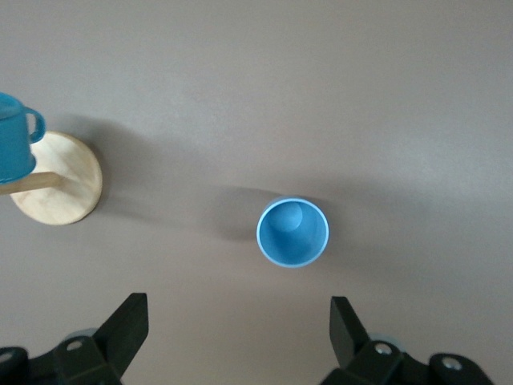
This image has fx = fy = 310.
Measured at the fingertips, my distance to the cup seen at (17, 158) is 30 centimetres.
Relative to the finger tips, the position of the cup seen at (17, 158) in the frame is higher.
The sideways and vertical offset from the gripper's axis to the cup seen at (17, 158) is 24 centimetres left and 9 centimetres up.
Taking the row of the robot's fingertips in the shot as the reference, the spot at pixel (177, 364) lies below it.
